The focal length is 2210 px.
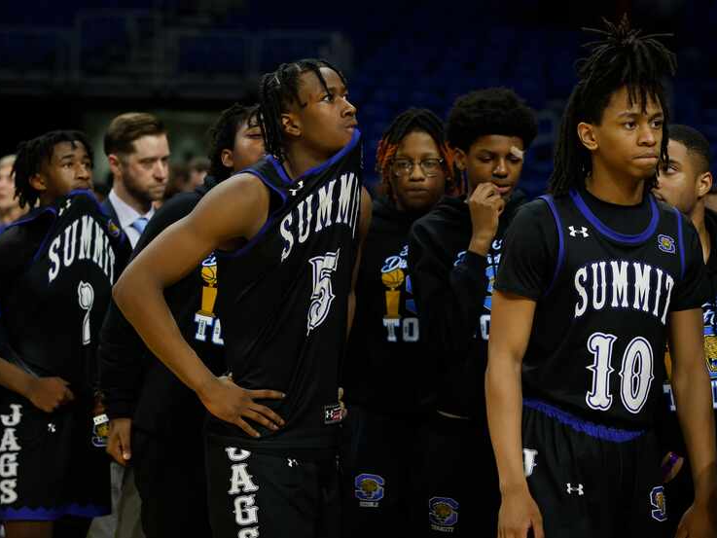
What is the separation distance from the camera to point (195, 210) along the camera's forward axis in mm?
6643

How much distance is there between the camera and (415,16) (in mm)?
37129

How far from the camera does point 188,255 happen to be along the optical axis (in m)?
6.58

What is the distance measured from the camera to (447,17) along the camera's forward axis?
3707 cm

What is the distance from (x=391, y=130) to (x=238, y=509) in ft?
9.88

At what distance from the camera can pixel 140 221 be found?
10.7m

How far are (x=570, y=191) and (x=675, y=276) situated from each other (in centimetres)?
41

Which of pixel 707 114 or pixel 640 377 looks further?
pixel 707 114

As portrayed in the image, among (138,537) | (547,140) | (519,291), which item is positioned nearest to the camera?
(519,291)

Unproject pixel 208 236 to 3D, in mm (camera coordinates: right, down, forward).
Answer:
(-442, -95, 6537)

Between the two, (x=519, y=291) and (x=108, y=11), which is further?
(x=108, y=11)

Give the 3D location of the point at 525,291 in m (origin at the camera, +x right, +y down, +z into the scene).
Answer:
(0.47, 0.06, 6.21)

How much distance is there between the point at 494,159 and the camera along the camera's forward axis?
8.24 meters

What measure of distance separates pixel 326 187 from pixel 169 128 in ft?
76.9

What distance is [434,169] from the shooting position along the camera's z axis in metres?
9.01

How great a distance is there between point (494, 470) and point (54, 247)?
2399mm

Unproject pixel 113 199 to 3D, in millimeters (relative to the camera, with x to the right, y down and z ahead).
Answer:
(-1204, -339, 10871)

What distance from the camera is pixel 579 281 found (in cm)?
624

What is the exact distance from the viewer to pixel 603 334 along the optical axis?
6.24m

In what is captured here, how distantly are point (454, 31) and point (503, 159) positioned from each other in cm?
2714

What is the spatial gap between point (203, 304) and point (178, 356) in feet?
6.17

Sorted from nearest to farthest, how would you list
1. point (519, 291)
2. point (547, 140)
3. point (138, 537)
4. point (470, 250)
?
point (519, 291), point (470, 250), point (138, 537), point (547, 140)

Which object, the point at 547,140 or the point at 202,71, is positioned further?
the point at 202,71
